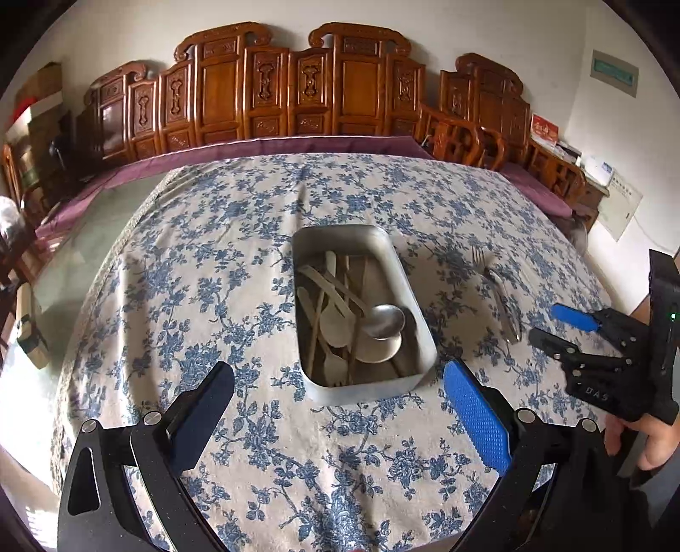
1. Which is the more faraway one, the blue-floral tablecloth at (x=212, y=276) or the surface at (x=369, y=350)?
the blue-floral tablecloth at (x=212, y=276)
2. As seen in the photo, which lies farther from the camera: the silver metal fork at (x=497, y=294) or the rectangular grey metal tray at (x=418, y=314)?
the silver metal fork
3. depth from camera for the steel ladle at (x=382, y=320)
10.3 inches
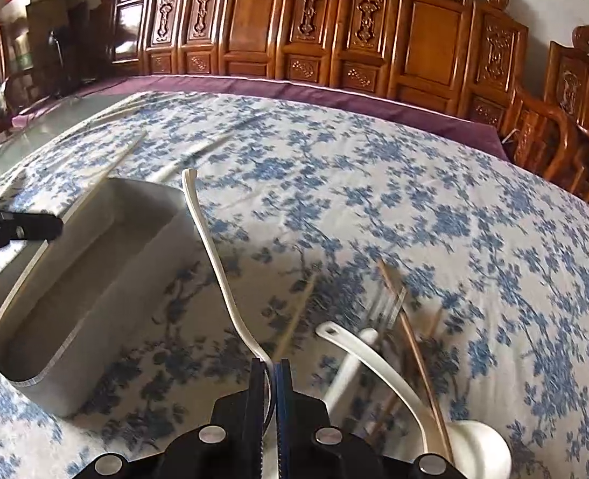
4. Which is the more faraway one, the tray at (x=56, y=377) or the surface at (x=244, y=202)?
the surface at (x=244, y=202)
5. As seen in the photo, which lies farther from the camera: the surface at (x=243, y=279) or the surface at (x=339, y=162)?
the surface at (x=339, y=162)
6. depth from camera for the surface at (x=305, y=416)
3.3 inches
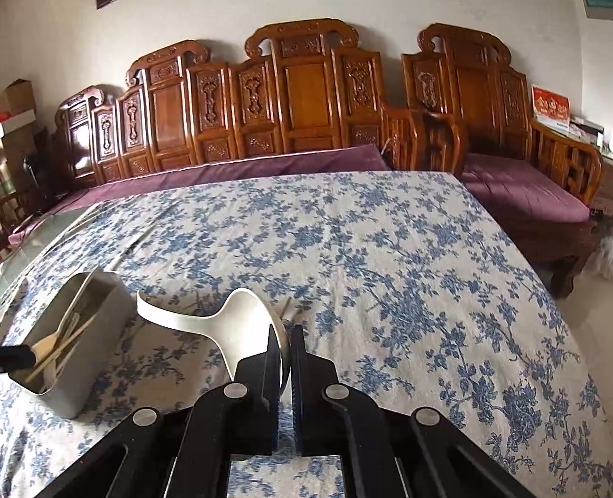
7. Which is the more faraway one, the white ladle at (x=231, y=322) or the surface at (x=175, y=183)?
the surface at (x=175, y=183)
8. As seen in the photo, which lies farther from the camera: the surface at (x=402, y=66) or the surface at (x=455, y=415)?
the surface at (x=402, y=66)
9. depth from camera for the surface at (x=512, y=284)
13.0 inches
